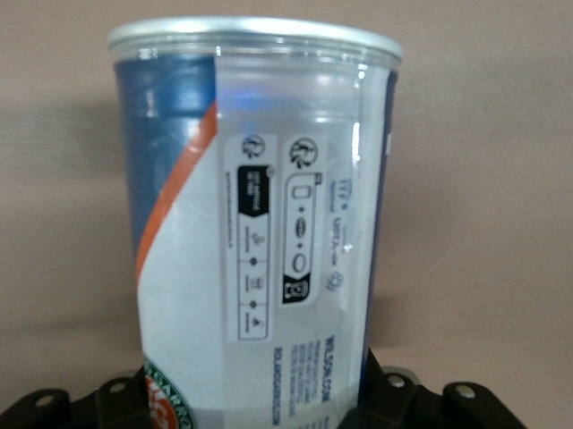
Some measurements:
**Report the can seen at [260, 223]'s offset above or below the gripper's aim line in the end effector's frame. Answer in a sentence.**
Jog 6.7cm up.

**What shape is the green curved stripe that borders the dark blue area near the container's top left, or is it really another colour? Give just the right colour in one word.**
Orange

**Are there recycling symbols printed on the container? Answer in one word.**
Yes

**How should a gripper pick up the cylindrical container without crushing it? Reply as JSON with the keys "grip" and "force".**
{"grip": "close evenly on opposite sides of the body", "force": "gentle, just enough to stop it slipping"}

**distance from camera to the can seen at [260, 223]? Answer in a sentence.**
It's about 8.0cm away.

